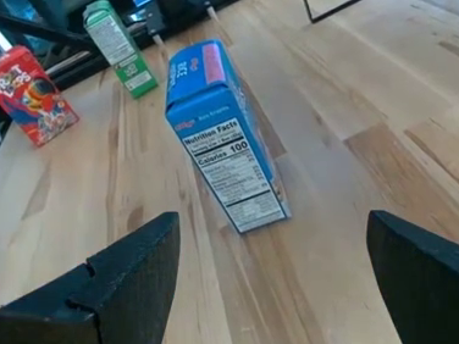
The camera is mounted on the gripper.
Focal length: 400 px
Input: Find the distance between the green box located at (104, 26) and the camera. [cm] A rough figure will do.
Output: About 51 cm.
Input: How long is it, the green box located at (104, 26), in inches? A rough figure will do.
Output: About 5 in.
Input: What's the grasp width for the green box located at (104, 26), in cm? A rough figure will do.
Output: About 4 cm.
